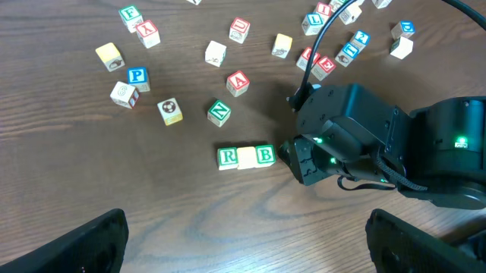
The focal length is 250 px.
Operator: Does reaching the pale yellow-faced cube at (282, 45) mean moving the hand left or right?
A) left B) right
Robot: B
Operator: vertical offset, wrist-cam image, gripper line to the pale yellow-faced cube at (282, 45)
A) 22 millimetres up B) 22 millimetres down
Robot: A
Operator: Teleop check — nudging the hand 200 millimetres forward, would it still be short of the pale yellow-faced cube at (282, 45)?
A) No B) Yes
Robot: B
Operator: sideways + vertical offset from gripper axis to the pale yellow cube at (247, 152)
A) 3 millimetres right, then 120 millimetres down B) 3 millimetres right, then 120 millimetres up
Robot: A
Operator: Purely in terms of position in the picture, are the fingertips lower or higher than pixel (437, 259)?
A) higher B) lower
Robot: A
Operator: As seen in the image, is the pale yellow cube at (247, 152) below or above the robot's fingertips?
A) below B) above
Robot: B
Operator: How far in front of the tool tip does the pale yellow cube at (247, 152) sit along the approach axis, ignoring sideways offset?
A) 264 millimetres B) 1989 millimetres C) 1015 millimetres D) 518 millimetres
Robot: A
